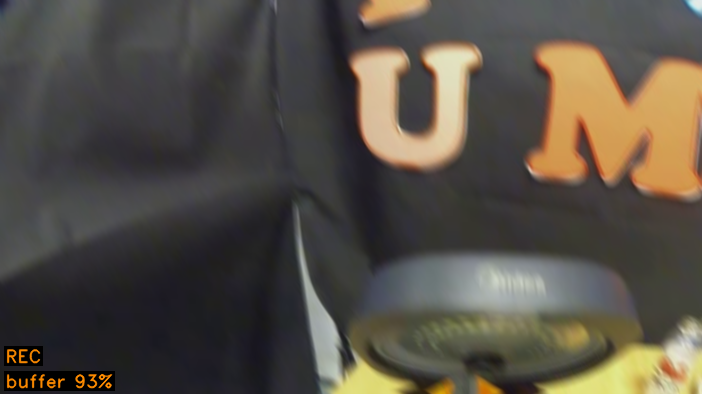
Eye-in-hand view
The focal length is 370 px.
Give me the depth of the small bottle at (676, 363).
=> approximately 12.8 inches
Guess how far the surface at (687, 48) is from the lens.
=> approximately 16.1 inches
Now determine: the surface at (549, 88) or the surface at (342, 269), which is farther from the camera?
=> the surface at (342, 269)
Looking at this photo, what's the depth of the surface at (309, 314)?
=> approximately 48.0 inches
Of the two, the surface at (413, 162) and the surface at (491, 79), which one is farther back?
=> the surface at (413, 162)
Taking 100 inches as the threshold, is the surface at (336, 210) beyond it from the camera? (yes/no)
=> no
